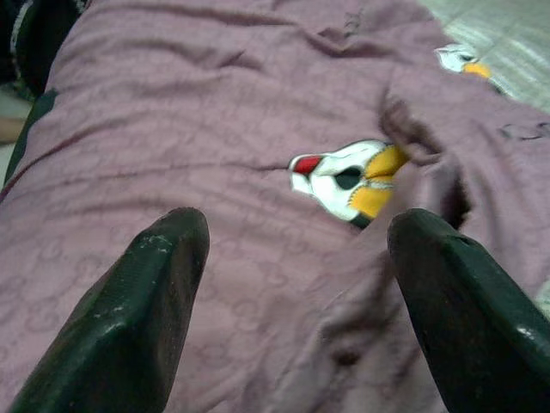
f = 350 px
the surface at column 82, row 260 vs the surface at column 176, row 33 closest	the surface at column 82, row 260
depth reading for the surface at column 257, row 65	314 mm
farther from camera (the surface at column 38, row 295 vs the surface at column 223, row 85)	the surface at column 223, row 85
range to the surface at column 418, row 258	86 mm
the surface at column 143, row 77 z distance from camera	280 mm
